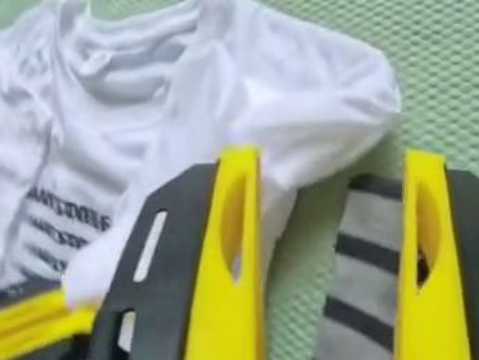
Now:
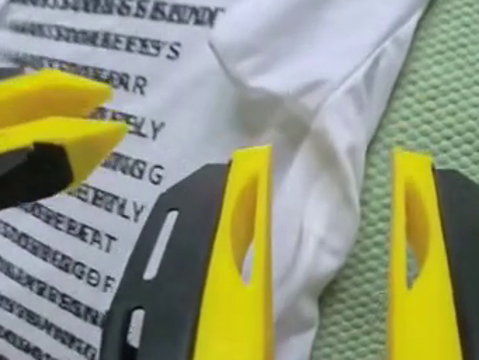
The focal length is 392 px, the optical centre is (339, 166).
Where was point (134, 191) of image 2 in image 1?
out of view
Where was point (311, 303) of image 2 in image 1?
out of view
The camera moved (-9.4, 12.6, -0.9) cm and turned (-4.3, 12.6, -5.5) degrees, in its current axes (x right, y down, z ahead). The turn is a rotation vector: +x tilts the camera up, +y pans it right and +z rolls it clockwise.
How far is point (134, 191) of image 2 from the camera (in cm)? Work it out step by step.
In image 1: out of view, so can't triangulate
Depth by eye ≈ 24.2 cm
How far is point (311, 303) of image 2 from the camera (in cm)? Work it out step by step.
In image 1: out of view, so can't triangulate
Depth by eye ≈ 20.6 cm
